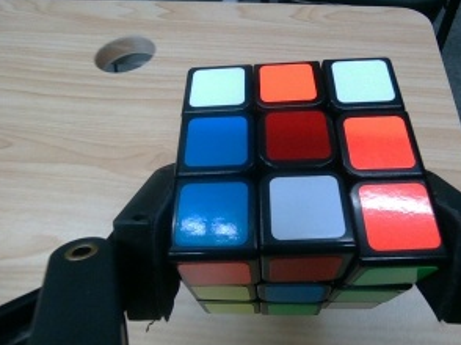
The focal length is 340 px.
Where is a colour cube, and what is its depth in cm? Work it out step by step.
Position in the image: (306, 236)
Opposite edges: (175, 195), (426, 181)
Apparent span = √((426 − 175)² + (195 − 181)²) = 251 px
Physical span ≈ 5.0 cm
Depth = focal length × physical span ÷ apparent span = 340 × 5.0 ÷ 251 = 6.8 cm
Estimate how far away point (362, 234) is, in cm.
6.3
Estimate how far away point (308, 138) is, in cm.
7.2
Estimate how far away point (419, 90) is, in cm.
23.6
